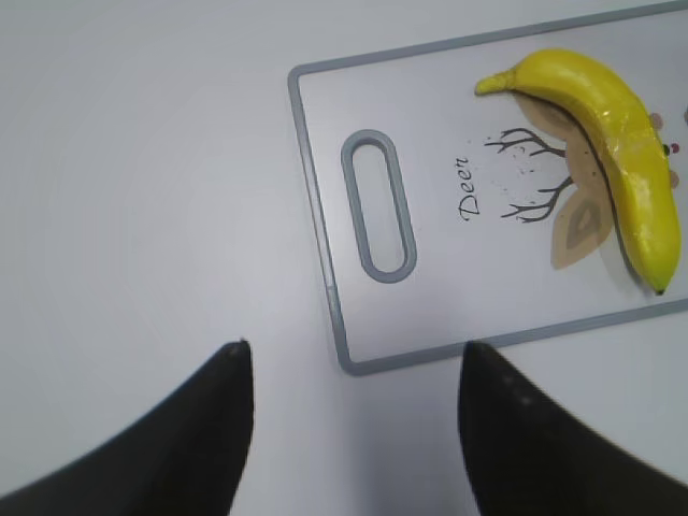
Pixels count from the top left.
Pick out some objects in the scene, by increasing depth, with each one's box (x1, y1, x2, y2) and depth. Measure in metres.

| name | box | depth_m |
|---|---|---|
| yellow banana | [475, 49, 680, 295] | 0.350 |
| white cutting board | [290, 2, 688, 374] | 0.369 |

